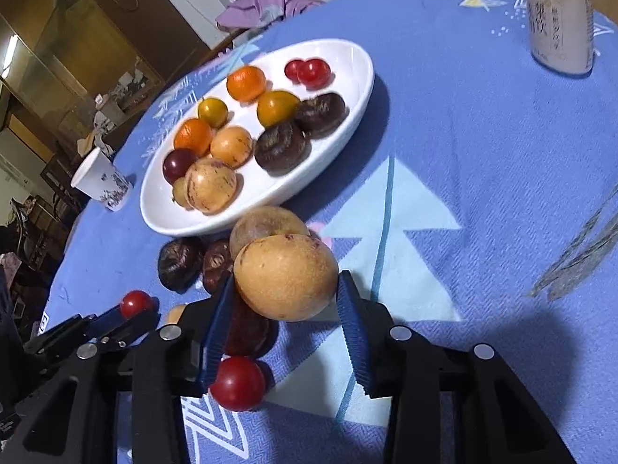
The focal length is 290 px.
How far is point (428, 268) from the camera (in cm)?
13.4
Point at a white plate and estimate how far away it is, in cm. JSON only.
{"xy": [351, 65], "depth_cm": 23.7}
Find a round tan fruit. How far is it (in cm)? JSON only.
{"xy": [286, 275], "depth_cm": 11.6}
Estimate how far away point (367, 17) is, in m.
0.336
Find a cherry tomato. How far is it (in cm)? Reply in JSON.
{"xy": [239, 388], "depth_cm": 12.3}
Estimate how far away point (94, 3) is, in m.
0.761
